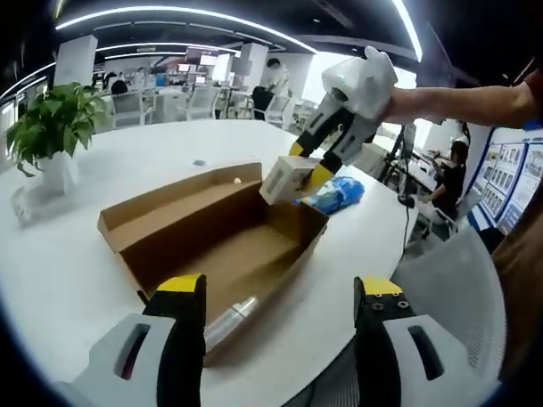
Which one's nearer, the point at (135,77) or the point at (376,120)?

point at (376,120)

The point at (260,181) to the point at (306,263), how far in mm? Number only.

180

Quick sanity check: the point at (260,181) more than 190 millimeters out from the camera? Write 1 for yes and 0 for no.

1

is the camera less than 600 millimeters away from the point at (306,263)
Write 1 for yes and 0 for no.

1

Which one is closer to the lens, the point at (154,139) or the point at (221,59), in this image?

point at (154,139)

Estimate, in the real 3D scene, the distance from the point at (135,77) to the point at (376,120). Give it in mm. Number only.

6340

